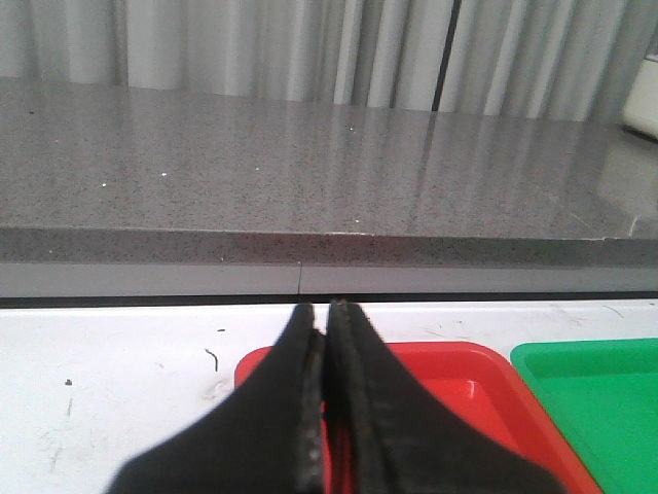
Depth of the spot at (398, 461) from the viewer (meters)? 0.062
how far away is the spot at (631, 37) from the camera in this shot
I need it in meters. 1.169
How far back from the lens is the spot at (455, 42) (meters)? 1.052
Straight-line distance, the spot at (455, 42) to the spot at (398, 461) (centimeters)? 109.9
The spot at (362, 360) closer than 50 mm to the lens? no
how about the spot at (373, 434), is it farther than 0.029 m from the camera yes
